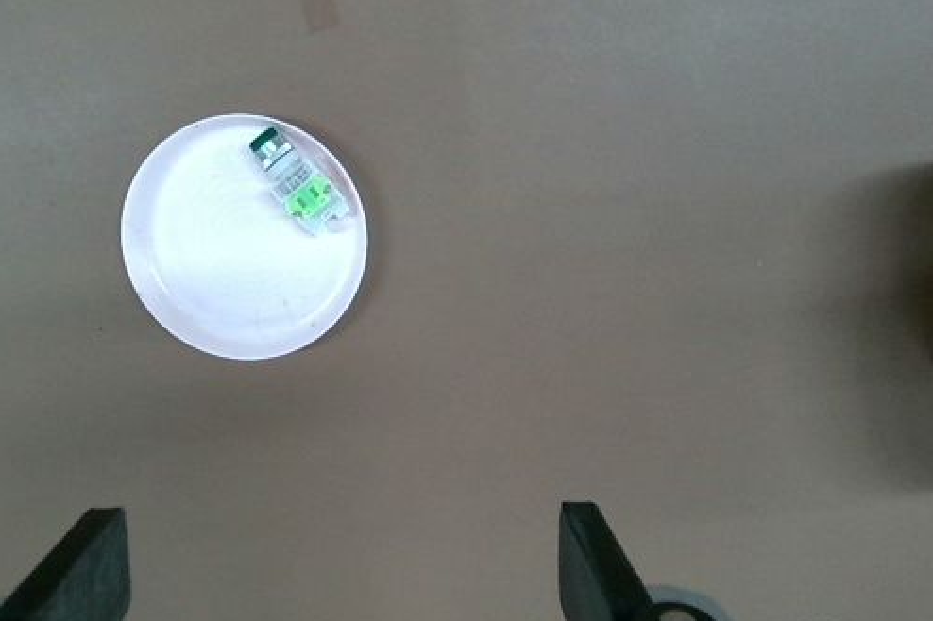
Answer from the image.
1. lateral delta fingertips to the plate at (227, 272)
0.119 m to the left
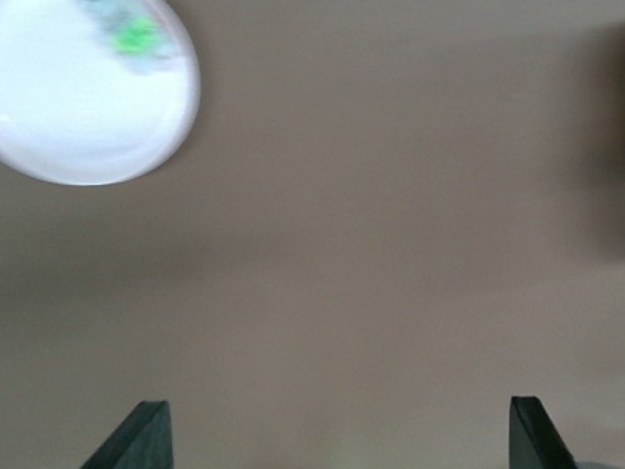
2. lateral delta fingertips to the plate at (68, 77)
0.252 m to the left
